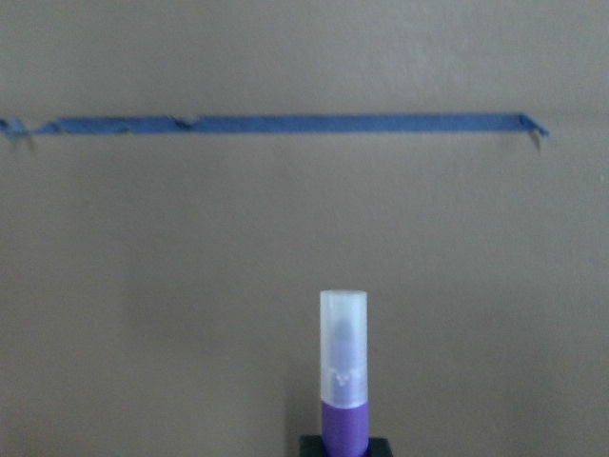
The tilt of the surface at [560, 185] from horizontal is 0 deg.
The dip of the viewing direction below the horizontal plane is 80 deg.
